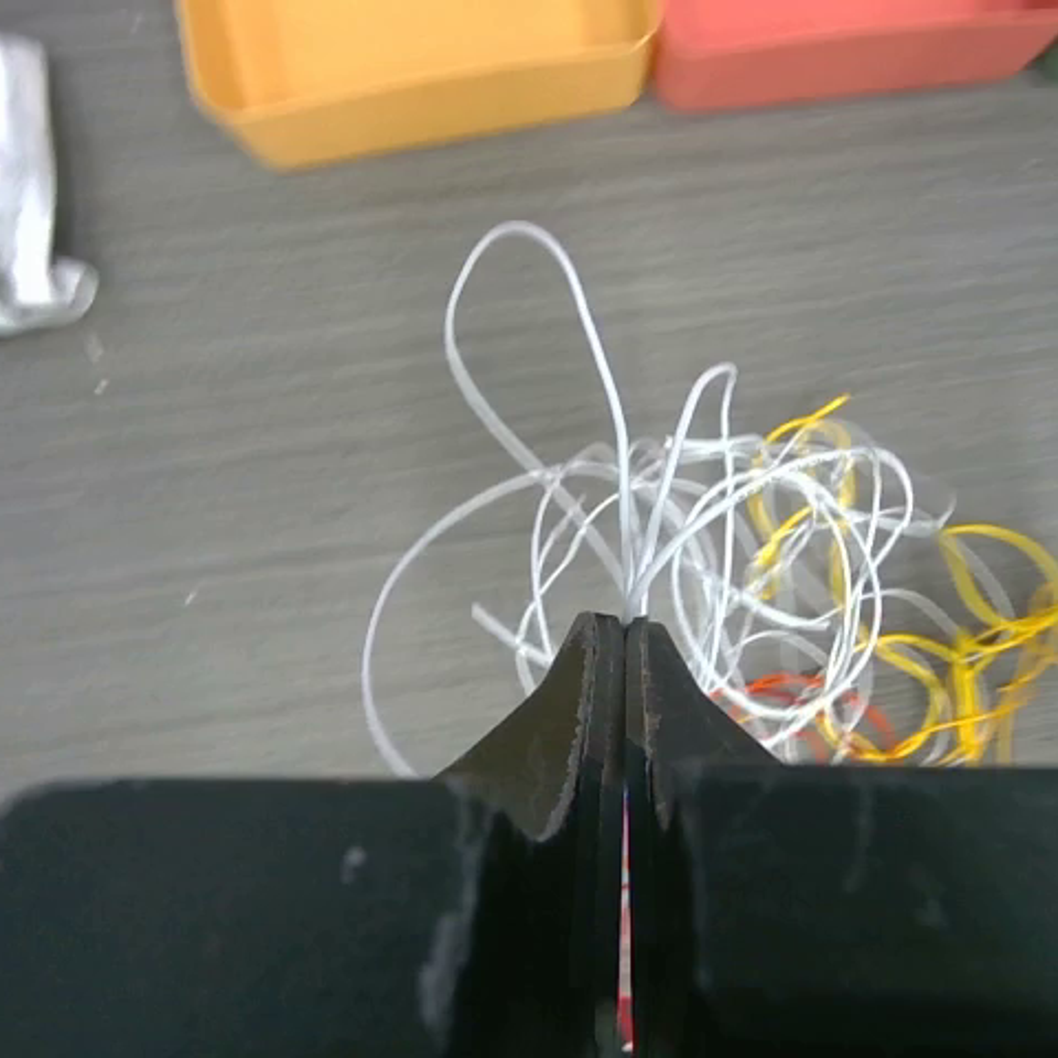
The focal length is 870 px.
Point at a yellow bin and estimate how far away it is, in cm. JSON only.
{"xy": [419, 122], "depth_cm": 36.3}
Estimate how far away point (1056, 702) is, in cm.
41.7
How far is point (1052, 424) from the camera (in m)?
0.413
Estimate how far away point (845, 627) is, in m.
0.410
